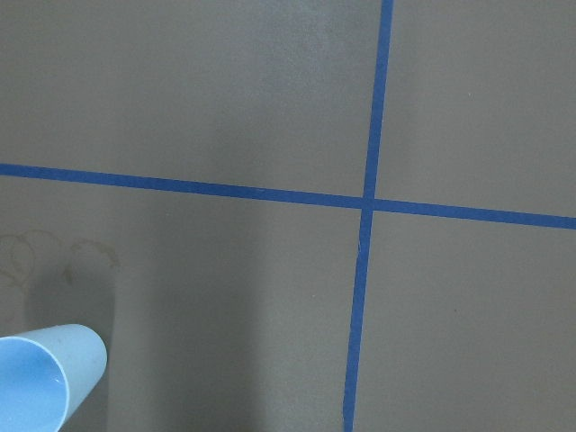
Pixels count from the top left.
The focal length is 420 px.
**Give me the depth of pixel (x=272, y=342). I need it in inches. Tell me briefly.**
About 14.0 inches.

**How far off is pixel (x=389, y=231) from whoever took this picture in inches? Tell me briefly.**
Around 14.0 inches.

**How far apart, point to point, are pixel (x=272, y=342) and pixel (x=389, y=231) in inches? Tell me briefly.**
That's roughly 5.4 inches.

